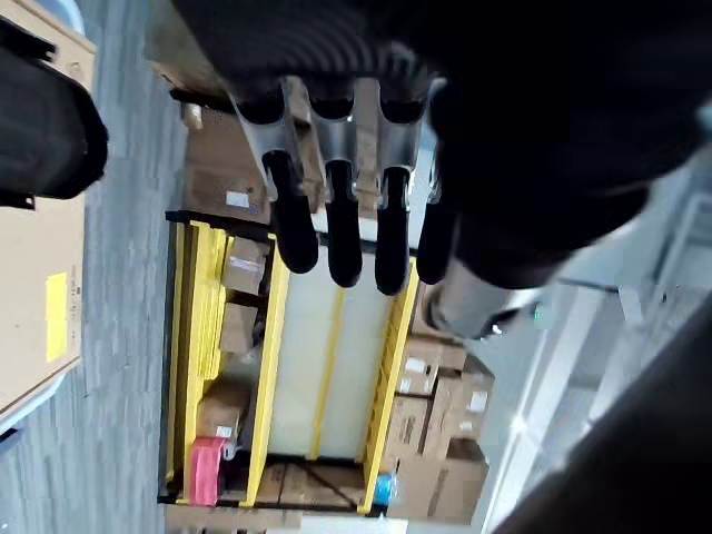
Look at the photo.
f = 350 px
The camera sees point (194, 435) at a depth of 1.8 m.
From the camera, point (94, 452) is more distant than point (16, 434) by 0.9 m.
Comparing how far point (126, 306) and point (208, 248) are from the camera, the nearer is point (126, 306).
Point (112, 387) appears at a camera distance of 1.3 m.
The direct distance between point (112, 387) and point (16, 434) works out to 1.2 m.
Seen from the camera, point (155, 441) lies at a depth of 1.8 m.
